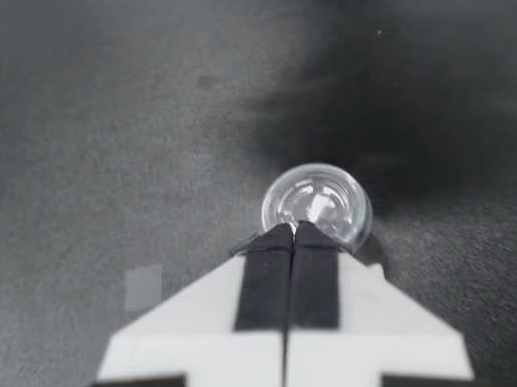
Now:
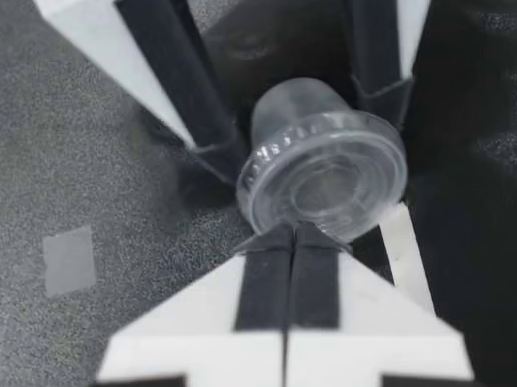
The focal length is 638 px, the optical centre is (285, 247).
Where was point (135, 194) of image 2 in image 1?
[195, 245]
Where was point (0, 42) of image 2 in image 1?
[106, 138]
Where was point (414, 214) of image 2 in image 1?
[385, 269]
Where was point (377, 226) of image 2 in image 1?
hidden
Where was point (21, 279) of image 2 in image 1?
[107, 298]
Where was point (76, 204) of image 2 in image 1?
[152, 249]
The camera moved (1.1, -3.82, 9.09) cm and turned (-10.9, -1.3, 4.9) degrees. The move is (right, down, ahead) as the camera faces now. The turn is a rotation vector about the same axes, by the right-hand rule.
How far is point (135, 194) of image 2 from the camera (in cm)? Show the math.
Same point in image 1: (195, 245)
Lens distortion: small
Corrected for the turn = (195, 245) rotated by (10.9, 1.3, -4.9) degrees = (203, 130)
Parallax in x = 203 - 135 = 68 px
Pixels from centre = 203 - 285 = -82 px
Depth = (focal length · move right - pixels from centre · move ahead) / parallax = (638 · 1.1 - (-82) · 9.09) / 68 = (701.8 - (-745.38)) / 68 = 1447.18 / 68 = 21.3 cm
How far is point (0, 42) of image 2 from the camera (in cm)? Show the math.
Same point in image 1: (106, 138)
Lens distortion: small
Corrected for the turn = (106, 138) rotated by (10.9, 1.3, -4.9) degrees = (99, 25)
Parallax in x = 99 - 0 = 99 px
Pixels from centre = 99 - 285 = -186 px
Depth = (focal length · move right - pixels from centre · move ahead) / parallax = (638 · 1.1 - (-186) · 9.09) / 99 = (701.8 - (-1690.74)) / 99 = 2392.54 / 99 = 24.2 cm
